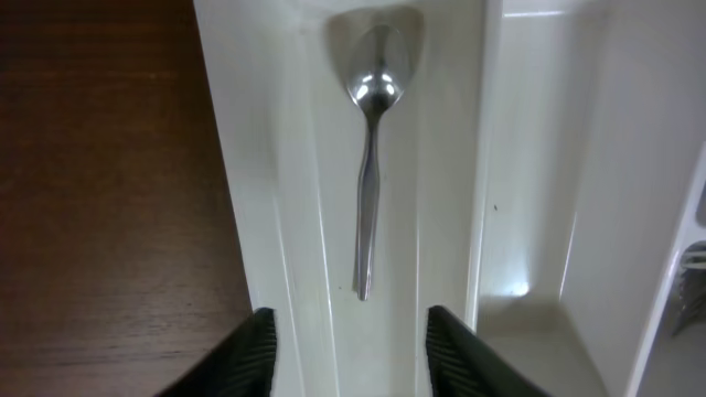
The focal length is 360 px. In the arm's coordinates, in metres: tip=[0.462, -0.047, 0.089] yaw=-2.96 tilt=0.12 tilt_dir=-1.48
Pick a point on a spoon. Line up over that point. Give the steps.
Spoon: pixel (378, 67)
Where the gripper would land: (350, 203)
Offset right in the picture: about 0.012 m
Offset up in the picture: about 0.066 m
Picture right, in the arm's axes = (cos(yaw), sin(yaw)) = (cos(-2.96), sin(-2.96)) = (-0.984, -0.181)
Picture up, in the arm's axes = (-sin(yaw), cos(yaw)) = (0.181, -0.984)
Move = offset right * picture right + offset up * picture up = 0.012 * (-0.984, -0.181) + 0.066 * (0.181, -0.984) = (0.000, -0.067) m
Target = tip + move = (0.462, -0.047) + (0.000, -0.067) = (0.462, -0.114) m
Distance to move = sqrt(0.000^2 + (-0.067)^2) = 0.067 m
Lined up before moving (within 0.02 m)? 0.067 >= 0.02, so no
